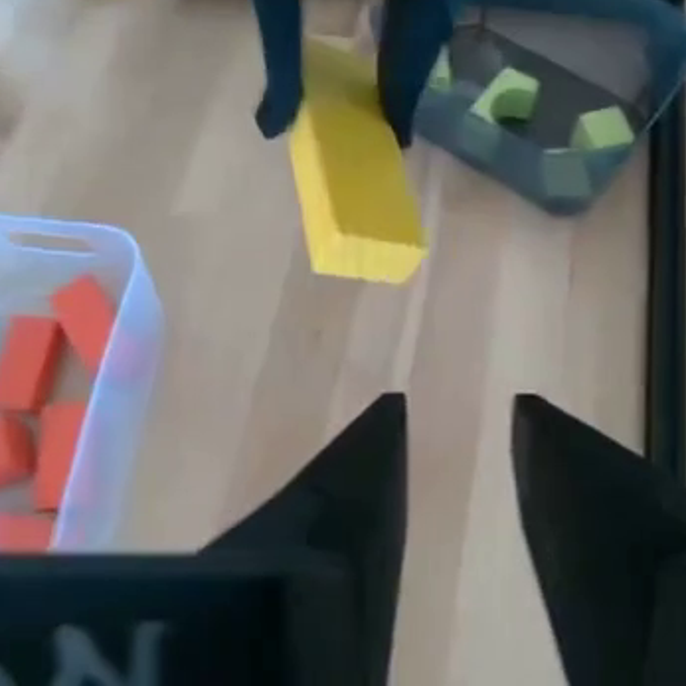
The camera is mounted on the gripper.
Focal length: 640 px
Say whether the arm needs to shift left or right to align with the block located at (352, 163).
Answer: Left!
